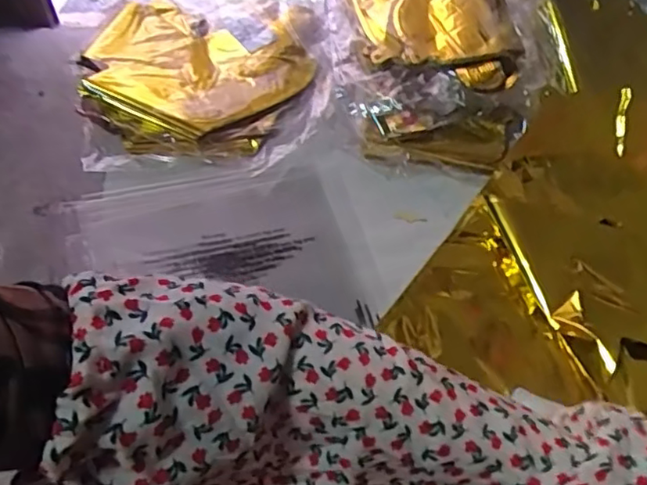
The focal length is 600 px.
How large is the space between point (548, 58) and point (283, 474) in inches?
17.28

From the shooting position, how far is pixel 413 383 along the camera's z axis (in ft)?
1.031

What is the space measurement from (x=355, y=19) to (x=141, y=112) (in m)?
0.220

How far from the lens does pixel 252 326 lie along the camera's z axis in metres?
0.297

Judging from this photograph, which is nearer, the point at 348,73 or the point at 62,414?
the point at 62,414

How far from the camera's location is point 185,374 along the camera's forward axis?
27.8 centimetres

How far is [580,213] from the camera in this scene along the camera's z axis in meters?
0.508

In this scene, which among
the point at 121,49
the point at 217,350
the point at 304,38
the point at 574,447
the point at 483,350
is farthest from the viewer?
the point at 304,38

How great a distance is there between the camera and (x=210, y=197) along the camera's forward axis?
519mm

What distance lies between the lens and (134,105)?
53.3cm

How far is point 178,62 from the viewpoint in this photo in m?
0.566

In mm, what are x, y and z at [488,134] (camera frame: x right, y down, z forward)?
(152, -100, 550)

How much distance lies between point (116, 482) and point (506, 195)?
1.274 ft

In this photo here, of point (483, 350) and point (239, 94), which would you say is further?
point (239, 94)

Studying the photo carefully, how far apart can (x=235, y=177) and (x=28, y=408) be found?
1.032 ft

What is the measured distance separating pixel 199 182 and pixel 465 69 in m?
0.256

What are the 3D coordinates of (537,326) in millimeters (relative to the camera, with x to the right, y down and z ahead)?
(173, 68, 489)

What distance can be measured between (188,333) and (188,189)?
26.5 cm

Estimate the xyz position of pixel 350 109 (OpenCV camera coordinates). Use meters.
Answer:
(0.025, -0.119, 0.538)

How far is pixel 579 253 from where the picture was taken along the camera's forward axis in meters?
0.494

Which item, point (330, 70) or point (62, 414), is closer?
point (62, 414)

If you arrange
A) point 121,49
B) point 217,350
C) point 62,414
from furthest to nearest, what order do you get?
point 121,49 > point 217,350 > point 62,414

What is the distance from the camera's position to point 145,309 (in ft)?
0.914
